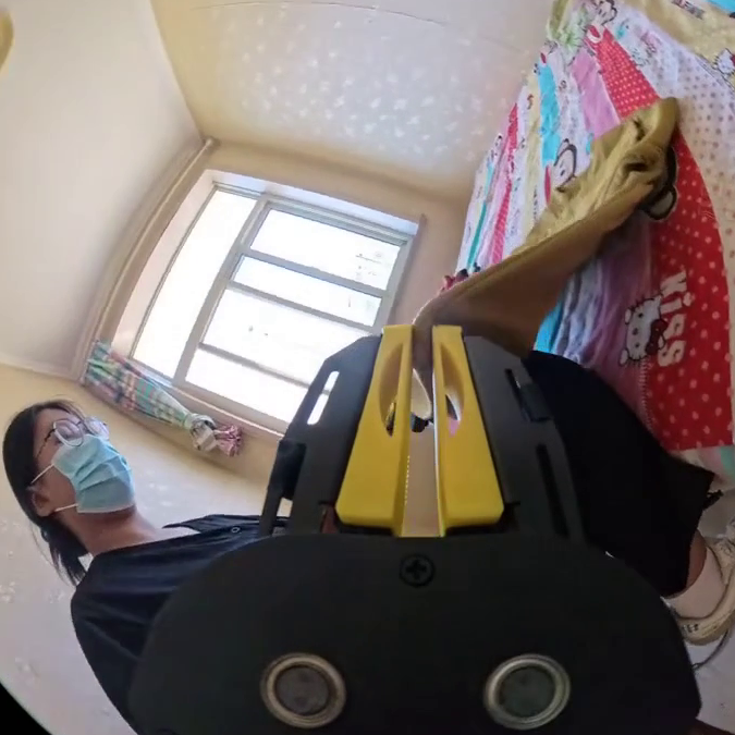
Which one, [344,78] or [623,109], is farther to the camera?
[344,78]

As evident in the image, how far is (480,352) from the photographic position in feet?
0.319

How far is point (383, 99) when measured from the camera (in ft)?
4.621

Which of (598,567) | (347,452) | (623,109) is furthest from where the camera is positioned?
(623,109)

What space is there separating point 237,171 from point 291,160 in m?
0.476

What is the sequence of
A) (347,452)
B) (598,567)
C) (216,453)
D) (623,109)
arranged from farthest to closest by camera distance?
1. (216,453)
2. (623,109)
3. (347,452)
4. (598,567)

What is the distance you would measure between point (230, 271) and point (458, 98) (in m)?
2.067

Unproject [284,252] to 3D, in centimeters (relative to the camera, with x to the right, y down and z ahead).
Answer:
(-70.4, -92.7, 238.1)

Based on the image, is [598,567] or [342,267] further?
[342,267]

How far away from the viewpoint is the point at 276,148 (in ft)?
6.939

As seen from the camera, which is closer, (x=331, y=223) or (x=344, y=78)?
(x=344, y=78)

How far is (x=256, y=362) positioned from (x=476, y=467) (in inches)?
91.85

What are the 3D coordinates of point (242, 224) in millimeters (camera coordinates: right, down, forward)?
(-1131, -1199, 2400)

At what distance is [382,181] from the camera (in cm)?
214.3

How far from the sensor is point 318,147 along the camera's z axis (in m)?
1.986

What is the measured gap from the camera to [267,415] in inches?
82.91

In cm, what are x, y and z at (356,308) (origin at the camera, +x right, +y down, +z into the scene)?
(-8.9, -44.5, 231.1)

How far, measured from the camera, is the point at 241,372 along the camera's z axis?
7.228ft

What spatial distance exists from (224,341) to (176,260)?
0.944 m

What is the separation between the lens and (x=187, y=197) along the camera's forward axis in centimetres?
217.6

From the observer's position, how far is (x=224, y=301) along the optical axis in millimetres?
2315

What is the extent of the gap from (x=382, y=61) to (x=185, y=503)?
95.31 inches

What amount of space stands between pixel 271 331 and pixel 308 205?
110.6cm
